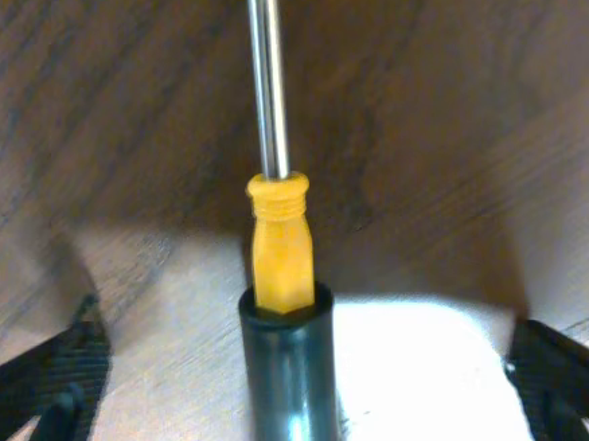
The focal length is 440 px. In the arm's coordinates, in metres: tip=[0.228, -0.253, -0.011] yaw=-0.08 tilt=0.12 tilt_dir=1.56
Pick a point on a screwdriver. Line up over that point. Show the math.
Screwdriver: pixel (287, 303)
Where the gripper would land: (304, 358)
Gap right in the image ≈ -0.003 m
Gap up in the image ≈ 0.022 m
Image right, in the arm's axes = (cos(yaw), sin(yaw)) = (cos(-0.08), sin(-0.08)) = (0.997, -0.080)
Image up, in the arm's axes = (-sin(yaw), cos(yaw)) = (0.080, 0.997)
Move = gap right × image right + gap up × image up = -0.003 × (0.997, -0.080) + 0.022 × (0.080, 0.997) = (-0.001, 0.022) m
Goal = tip + move = (0.228, -0.253) + (-0.001, 0.022) = (0.227, -0.231) m
Length of the move = √((-0.001)² + 0.022²) = 0.022 m
Lined up before moving (within 0.02 m)? 0.022 ≥ 0.02, so no
